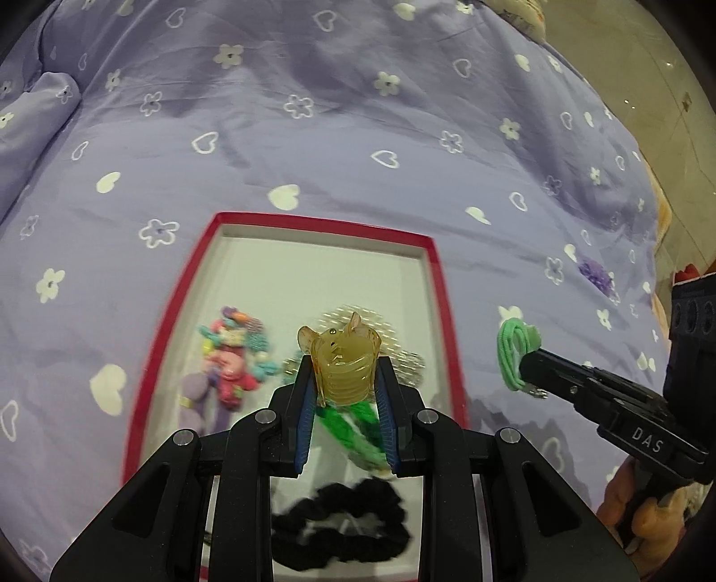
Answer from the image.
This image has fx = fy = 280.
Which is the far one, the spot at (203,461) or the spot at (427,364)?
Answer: the spot at (427,364)
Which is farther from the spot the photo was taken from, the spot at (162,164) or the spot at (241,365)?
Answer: the spot at (162,164)
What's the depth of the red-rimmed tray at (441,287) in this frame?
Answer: 225 millimetres
